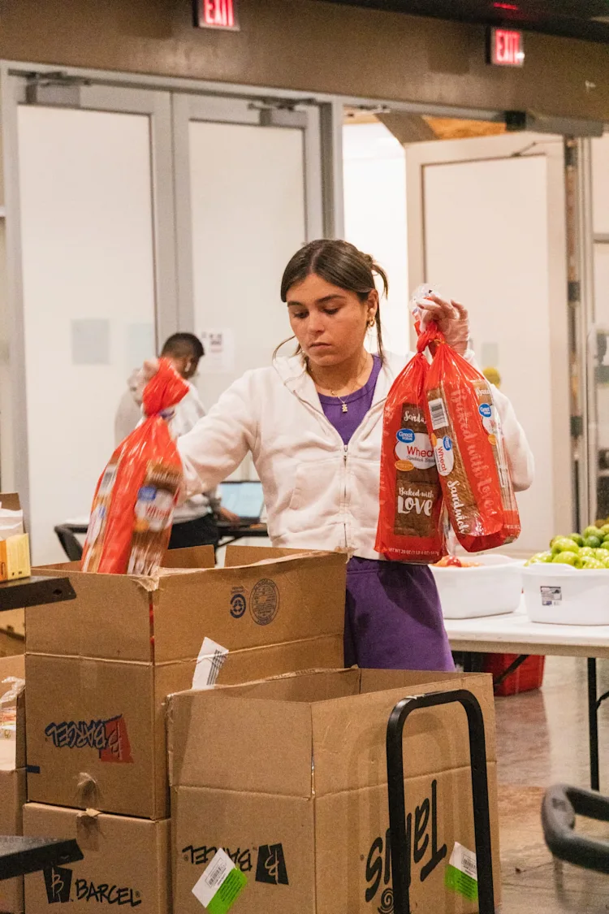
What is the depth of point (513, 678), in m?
9.771
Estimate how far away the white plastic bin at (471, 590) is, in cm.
597.3
